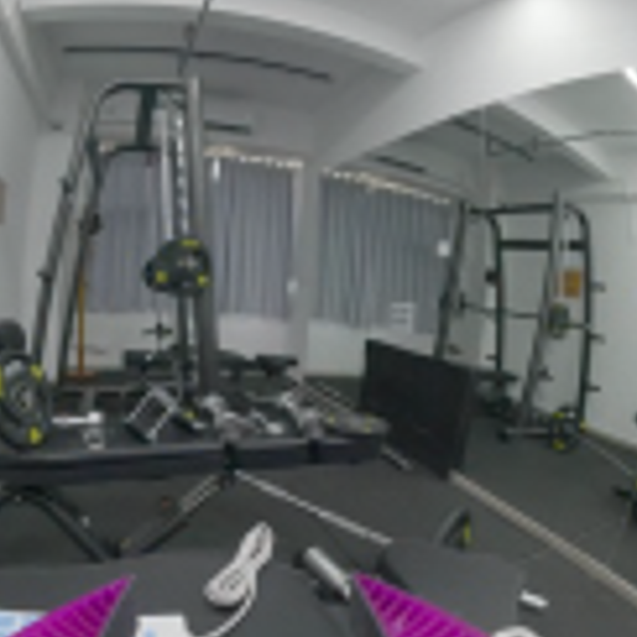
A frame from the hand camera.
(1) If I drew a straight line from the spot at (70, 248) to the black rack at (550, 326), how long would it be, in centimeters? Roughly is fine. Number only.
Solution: 435
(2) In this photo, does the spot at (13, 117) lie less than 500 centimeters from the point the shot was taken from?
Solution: yes
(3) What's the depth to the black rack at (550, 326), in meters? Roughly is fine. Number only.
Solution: 3.71
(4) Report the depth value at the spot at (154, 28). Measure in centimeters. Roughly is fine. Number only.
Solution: 281
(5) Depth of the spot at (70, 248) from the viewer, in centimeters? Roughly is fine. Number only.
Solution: 371
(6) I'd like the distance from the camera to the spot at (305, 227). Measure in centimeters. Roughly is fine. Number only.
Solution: 500
